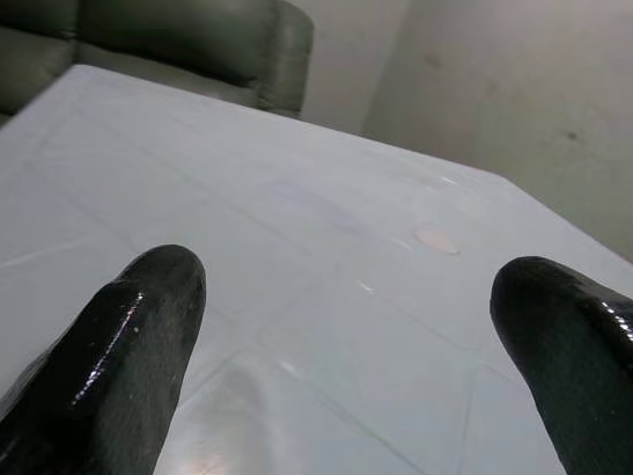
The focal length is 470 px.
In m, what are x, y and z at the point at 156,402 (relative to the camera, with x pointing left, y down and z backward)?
(0.026, 0.027, -0.076)

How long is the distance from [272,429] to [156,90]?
22.97 inches

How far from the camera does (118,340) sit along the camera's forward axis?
0.065m

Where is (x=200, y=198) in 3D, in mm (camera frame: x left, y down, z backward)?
(93, -31, -379)

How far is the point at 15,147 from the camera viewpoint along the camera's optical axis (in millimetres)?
350

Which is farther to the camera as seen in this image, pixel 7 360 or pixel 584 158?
pixel 584 158

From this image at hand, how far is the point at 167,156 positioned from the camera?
1.439ft

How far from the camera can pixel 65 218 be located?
286 mm

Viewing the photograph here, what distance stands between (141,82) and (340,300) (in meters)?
0.519

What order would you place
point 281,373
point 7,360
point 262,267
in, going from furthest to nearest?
point 262,267
point 281,373
point 7,360

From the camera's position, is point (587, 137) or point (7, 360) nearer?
point (7, 360)

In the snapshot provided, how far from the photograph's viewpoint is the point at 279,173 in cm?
50.7

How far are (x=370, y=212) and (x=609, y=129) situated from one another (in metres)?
0.733

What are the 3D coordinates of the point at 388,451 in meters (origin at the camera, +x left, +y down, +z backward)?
(-0.032, 0.094, -0.208)

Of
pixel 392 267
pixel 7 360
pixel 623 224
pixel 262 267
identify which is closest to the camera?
pixel 7 360

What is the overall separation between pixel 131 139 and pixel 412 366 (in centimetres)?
33.8

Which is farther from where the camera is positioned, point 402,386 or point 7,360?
point 402,386

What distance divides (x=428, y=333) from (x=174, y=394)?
24.4 cm

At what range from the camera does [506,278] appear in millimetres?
99

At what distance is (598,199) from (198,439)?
0.993 meters

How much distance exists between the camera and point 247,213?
0.384 m

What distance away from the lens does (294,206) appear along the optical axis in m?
0.433

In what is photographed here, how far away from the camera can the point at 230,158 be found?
0.498m
